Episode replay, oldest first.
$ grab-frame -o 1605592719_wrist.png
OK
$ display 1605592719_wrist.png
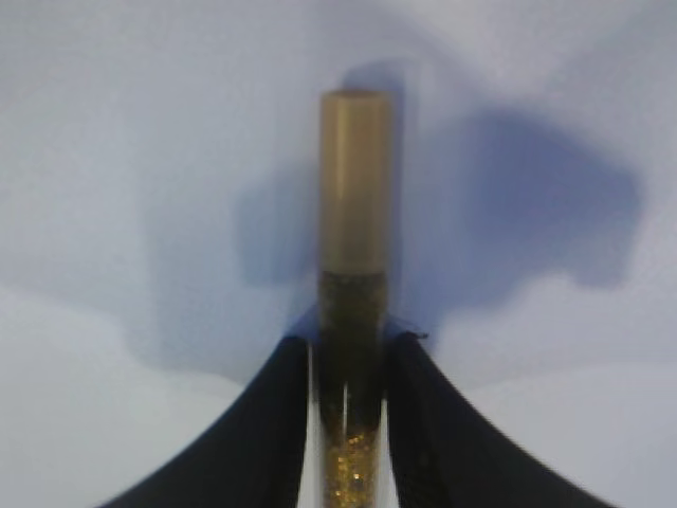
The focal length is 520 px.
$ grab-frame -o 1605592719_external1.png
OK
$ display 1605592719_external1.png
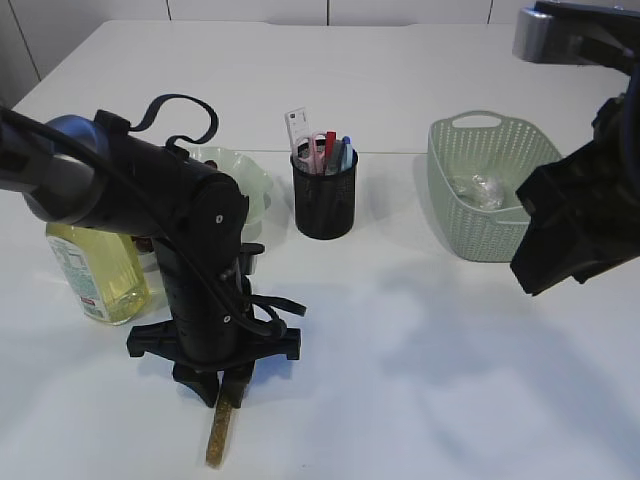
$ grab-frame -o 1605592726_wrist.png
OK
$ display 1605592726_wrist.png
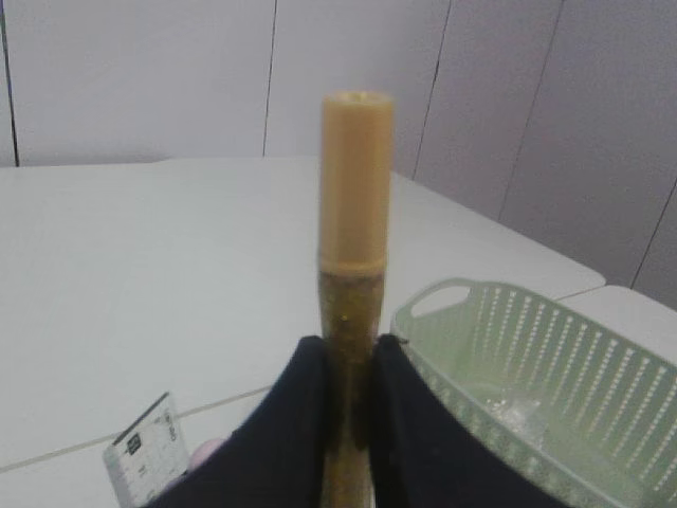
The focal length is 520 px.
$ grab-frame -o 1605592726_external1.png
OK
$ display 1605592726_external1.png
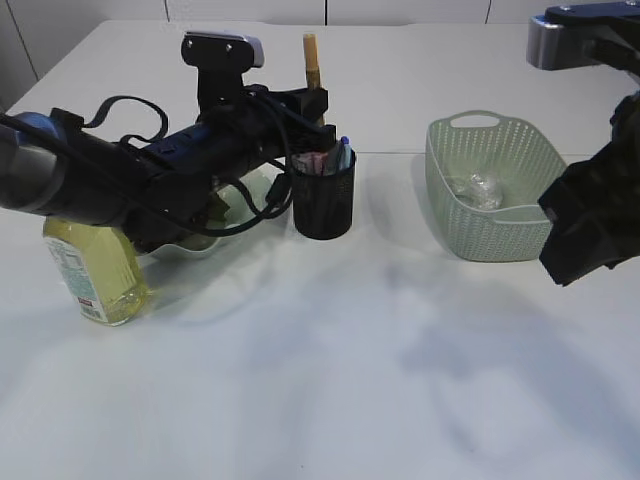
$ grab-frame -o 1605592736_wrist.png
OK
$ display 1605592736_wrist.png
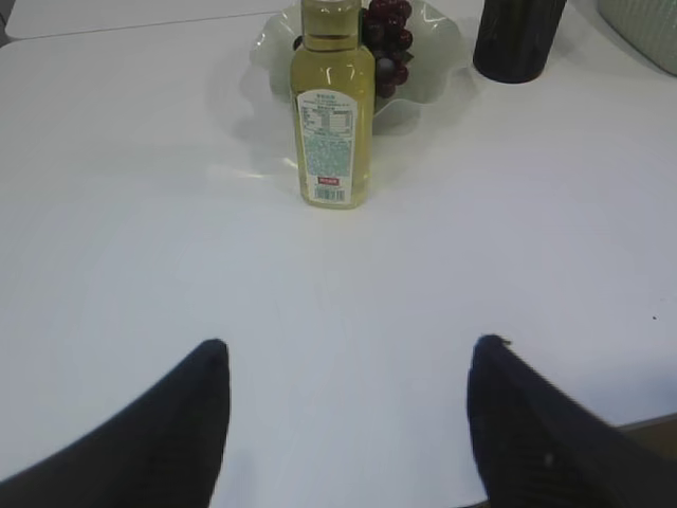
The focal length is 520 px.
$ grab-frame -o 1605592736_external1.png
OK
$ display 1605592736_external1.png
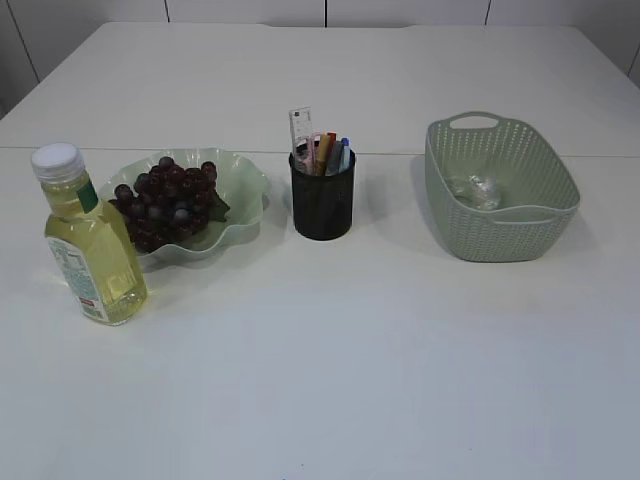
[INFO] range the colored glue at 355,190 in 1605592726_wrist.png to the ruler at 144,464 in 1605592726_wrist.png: 125 mm
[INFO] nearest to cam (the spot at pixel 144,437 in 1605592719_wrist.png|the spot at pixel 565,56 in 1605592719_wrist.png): the spot at pixel 565,56 in 1605592719_wrist.png
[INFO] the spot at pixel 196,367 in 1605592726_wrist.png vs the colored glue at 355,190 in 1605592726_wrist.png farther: the spot at pixel 196,367 in 1605592726_wrist.png
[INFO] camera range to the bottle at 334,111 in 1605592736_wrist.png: 379 mm
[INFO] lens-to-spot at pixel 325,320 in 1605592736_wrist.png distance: 395 mm
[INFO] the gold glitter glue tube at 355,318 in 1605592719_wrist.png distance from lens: 102 mm
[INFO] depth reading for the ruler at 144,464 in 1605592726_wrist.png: 163 mm
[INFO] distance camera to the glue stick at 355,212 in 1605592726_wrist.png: 90 mm
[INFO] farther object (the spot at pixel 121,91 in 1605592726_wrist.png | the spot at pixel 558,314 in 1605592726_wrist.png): the spot at pixel 121,91 in 1605592726_wrist.png
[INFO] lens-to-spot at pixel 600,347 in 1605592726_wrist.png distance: 389 mm
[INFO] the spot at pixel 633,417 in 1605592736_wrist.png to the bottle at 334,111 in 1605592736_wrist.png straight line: 291 mm
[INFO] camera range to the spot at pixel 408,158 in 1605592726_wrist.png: 1199 mm
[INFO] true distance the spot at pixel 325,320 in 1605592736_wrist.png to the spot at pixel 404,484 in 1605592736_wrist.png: 125 mm
